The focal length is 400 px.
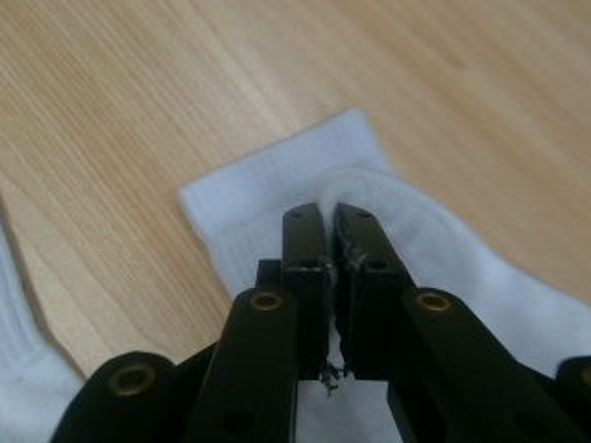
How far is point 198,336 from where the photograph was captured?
0.127 metres

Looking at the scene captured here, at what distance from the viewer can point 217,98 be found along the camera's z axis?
14.7 centimetres

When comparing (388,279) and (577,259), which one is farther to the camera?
(577,259)

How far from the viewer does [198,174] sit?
0.139 meters

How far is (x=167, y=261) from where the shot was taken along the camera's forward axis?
0.131 meters

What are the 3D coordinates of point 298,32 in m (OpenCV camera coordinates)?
(0.001, -0.075, 0.158)

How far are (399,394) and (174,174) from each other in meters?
0.101

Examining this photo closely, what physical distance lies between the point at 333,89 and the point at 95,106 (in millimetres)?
87

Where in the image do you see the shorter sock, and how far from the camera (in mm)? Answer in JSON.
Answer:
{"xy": [440, 257], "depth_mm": 126}

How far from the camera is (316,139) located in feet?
0.483

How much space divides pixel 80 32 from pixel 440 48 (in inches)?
5.53

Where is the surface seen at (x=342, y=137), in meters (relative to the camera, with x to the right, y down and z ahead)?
(0.017, -0.031, 0.149)

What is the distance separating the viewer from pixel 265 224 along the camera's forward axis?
0.451ft

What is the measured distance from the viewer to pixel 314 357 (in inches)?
3.14

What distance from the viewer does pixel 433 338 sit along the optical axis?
0.063 metres

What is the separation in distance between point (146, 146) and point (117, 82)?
0.091 feet

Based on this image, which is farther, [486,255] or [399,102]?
[399,102]

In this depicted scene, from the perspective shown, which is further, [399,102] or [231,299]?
[399,102]
